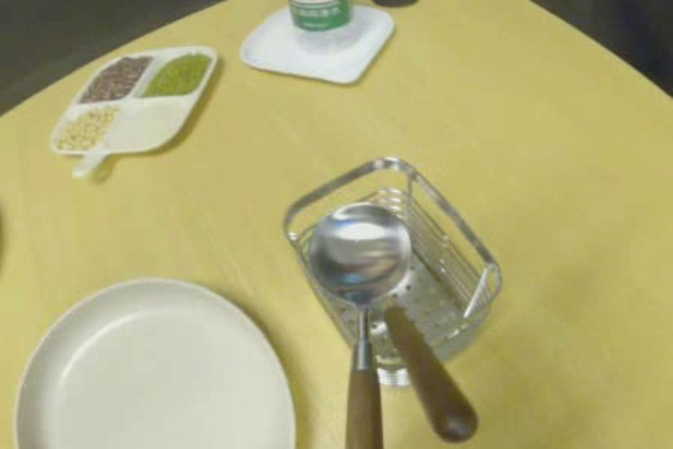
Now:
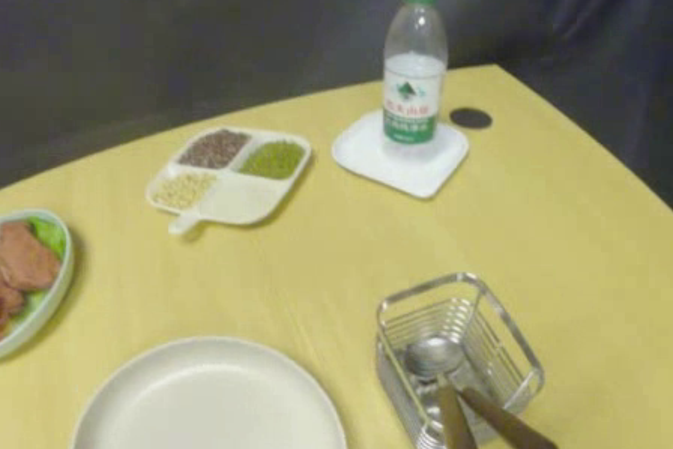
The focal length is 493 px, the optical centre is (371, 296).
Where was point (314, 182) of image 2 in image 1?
[224, 89]
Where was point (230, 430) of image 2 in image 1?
[169, 380]
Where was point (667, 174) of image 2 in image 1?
[624, 41]
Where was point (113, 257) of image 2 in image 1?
[27, 217]
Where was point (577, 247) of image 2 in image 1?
[531, 117]
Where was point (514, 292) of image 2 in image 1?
[463, 170]
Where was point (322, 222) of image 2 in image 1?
[237, 130]
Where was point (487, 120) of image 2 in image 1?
out of view
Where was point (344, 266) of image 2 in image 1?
[266, 174]
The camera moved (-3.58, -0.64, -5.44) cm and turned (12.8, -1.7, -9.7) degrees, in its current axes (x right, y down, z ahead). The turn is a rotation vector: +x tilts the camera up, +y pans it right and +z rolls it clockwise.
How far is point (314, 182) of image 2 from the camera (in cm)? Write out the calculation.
Match in image 1: (224, 89)
Lens distortion: too large to triangulate
Depth ≈ 54.3 cm
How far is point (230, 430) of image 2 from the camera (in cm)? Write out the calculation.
Match in image 1: (169, 380)
Lens distortion: too large to triangulate
Depth ≈ 33.6 cm
